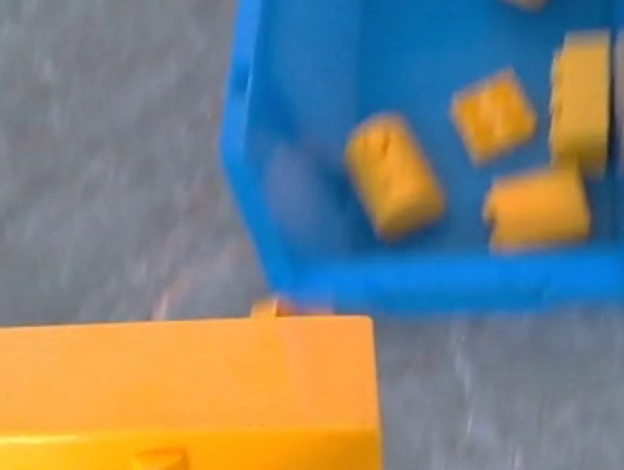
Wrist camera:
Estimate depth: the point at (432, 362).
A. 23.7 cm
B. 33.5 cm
B
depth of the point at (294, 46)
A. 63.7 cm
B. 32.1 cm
B
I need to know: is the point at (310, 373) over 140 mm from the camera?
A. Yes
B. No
B
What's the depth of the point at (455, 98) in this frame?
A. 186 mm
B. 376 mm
B
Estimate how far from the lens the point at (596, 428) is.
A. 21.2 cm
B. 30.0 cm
B
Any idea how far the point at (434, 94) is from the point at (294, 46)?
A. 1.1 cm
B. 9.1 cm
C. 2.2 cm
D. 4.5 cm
B
